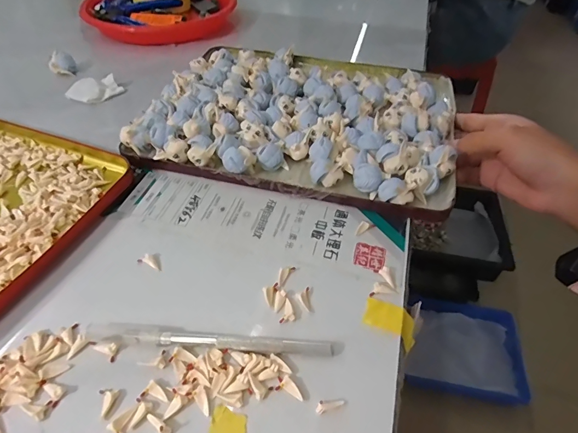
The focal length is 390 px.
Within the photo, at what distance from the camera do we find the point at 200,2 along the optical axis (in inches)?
24.33

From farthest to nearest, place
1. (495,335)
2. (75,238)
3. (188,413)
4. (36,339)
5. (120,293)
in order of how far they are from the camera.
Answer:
(495,335) > (75,238) > (120,293) > (36,339) > (188,413)

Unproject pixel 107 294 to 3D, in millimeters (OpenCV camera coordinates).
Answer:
(-124, 54, 266)

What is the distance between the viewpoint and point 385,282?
0.27 meters

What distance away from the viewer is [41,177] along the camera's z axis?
33.7 centimetres

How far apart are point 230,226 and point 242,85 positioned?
0.628ft

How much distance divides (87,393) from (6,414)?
4.0 cm

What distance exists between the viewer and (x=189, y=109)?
1.268ft

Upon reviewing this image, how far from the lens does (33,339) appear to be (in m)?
0.24

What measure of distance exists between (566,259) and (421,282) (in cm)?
80.6

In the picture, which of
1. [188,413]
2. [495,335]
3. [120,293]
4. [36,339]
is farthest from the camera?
[495,335]

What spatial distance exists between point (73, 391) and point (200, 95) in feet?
0.95

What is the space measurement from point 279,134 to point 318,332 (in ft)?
0.63

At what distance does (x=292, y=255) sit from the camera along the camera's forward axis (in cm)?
29.0

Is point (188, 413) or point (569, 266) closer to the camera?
point (188, 413)

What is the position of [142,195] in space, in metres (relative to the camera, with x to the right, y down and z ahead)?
(-0.125, -0.018, 0.334)

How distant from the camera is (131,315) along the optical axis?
0.834ft

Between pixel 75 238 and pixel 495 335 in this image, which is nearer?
pixel 75 238

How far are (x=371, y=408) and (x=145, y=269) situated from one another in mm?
176

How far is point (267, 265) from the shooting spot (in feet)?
0.93

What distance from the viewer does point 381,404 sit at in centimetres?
22.0

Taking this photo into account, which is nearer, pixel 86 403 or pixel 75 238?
pixel 86 403

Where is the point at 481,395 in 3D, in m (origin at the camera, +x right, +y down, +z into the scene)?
(0.457, 0.423, 0.924)
